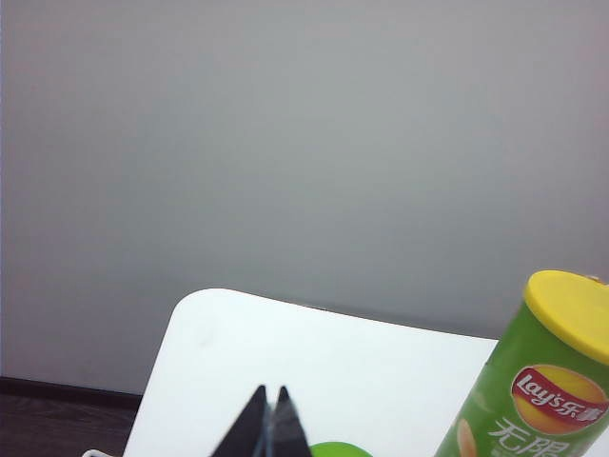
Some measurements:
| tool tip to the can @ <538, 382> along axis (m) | 0.094 |
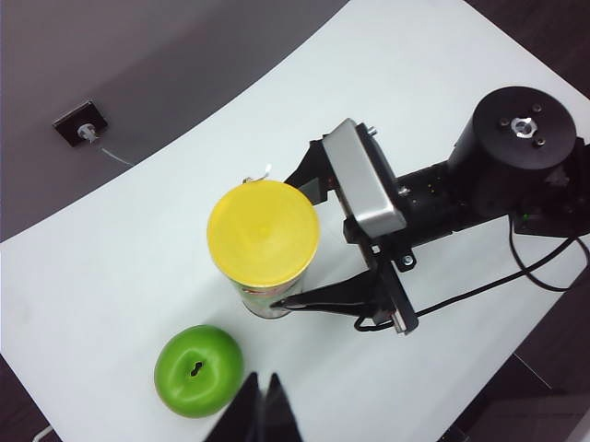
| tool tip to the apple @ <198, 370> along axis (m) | 0.196 |
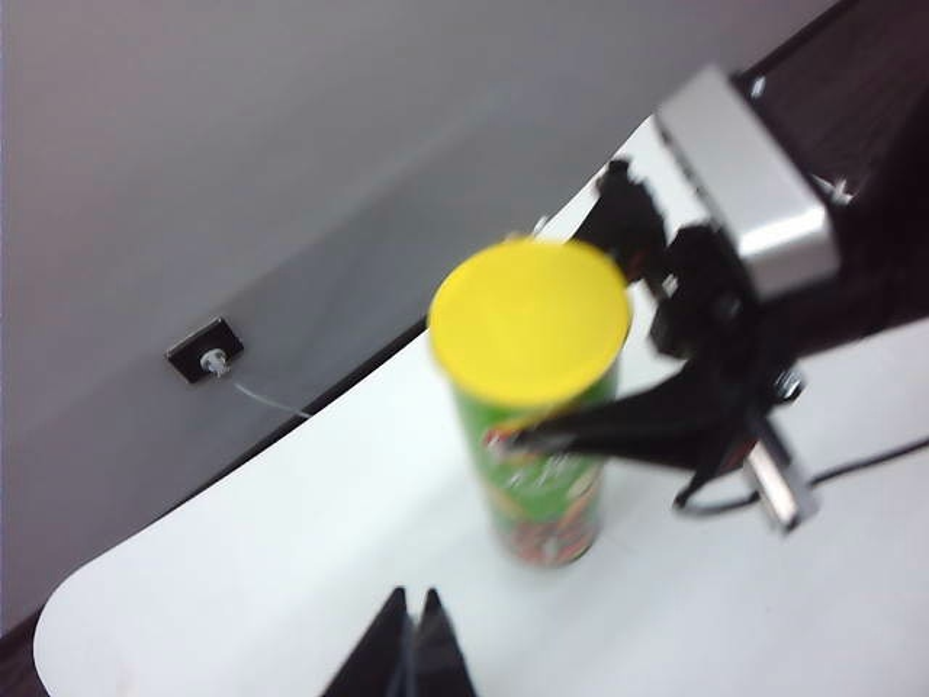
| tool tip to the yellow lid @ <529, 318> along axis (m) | 0.148 |
